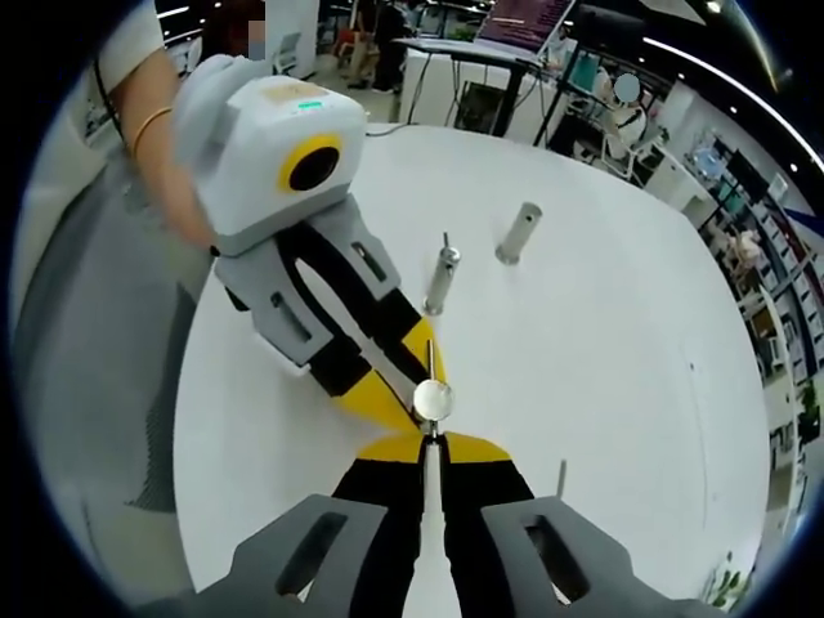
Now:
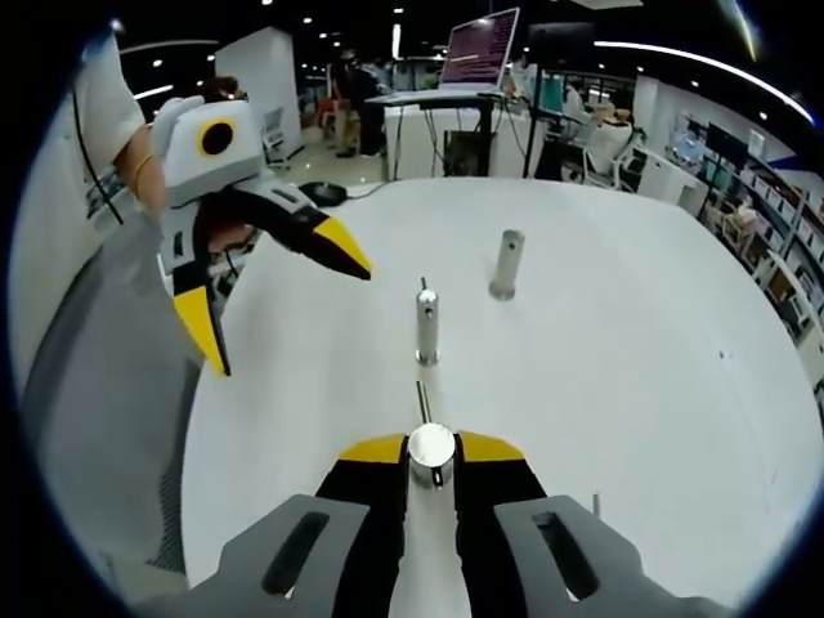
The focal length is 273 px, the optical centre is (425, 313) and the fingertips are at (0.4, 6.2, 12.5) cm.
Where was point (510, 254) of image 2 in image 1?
[525, 225]
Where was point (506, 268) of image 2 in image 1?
[517, 236]
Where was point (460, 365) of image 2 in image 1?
[461, 319]
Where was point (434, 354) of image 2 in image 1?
[440, 305]
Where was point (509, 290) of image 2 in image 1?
[513, 256]
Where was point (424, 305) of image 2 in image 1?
[446, 261]
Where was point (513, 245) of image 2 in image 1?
[529, 218]
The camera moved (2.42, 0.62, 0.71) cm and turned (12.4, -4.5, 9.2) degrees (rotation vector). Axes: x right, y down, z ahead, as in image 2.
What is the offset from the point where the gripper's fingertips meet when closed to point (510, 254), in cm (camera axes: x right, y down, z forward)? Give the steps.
Match in image 1: (525, 225)
Lens distortion: too large to triangulate
Depth ≈ 21.7 cm
Right of the camera ≈ 7.1 cm
Down from the camera ≈ -5.0 cm
From the fingertips = (right, down, depth) − fingertips = (7.1, -5.0, 21.7) − (0.4, 6.2, 12.5) = (6.7, -11.2, 9.2) cm
Between the fingers? no
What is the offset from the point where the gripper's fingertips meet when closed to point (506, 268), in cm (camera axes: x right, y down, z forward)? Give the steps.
Match in image 1: (517, 236)
Lens distortion: too large to triangulate
Depth ≈ 22.9 cm
Right of the camera ≈ 7.1 cm
Down from the camera ≈ -4.0 cm
From the fingertips = (right, down, depth) − fingertips = (7.1, -4.0, 22.9) − (0.4, 6.2, 12.5) = (6.7, -10.2, 10.4) cm
Between the fingers? no
